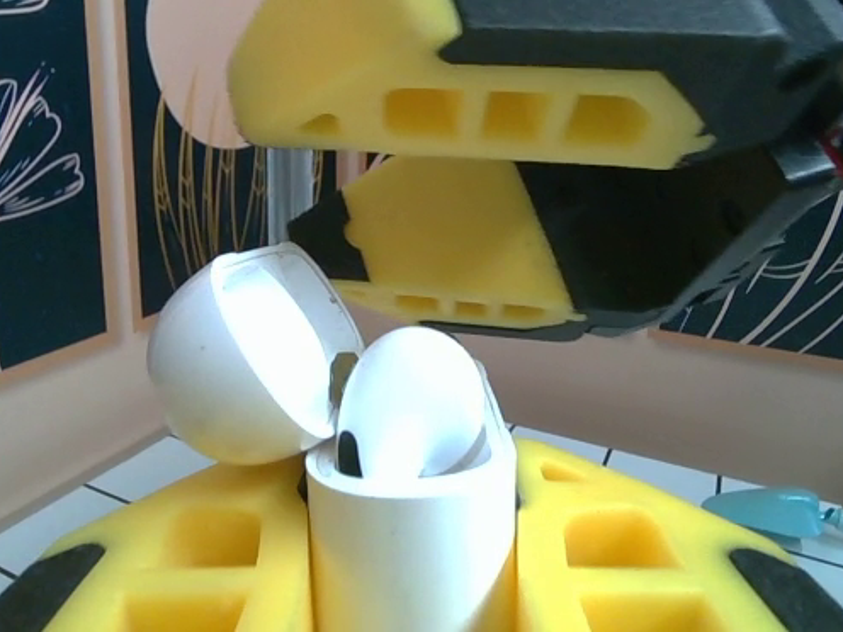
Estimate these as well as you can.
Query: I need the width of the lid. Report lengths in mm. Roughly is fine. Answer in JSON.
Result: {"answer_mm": 23}
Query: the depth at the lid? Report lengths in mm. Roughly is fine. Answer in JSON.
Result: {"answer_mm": 64}
